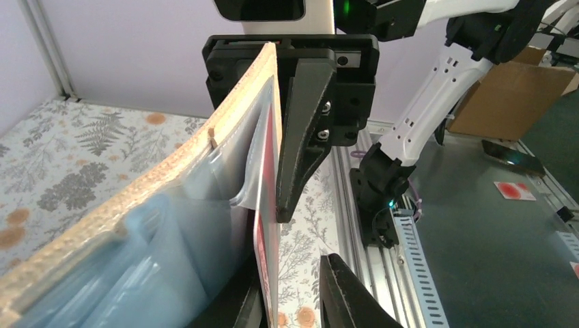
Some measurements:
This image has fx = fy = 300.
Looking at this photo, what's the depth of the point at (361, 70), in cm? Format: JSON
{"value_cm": 17.1}
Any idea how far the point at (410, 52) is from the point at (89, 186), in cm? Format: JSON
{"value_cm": 76.1}
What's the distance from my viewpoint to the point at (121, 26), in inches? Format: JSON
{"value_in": 26.5}
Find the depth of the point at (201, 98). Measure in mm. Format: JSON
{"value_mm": 801}
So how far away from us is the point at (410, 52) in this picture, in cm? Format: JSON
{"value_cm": 71.9}
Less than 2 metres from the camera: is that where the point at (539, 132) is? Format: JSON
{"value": true}
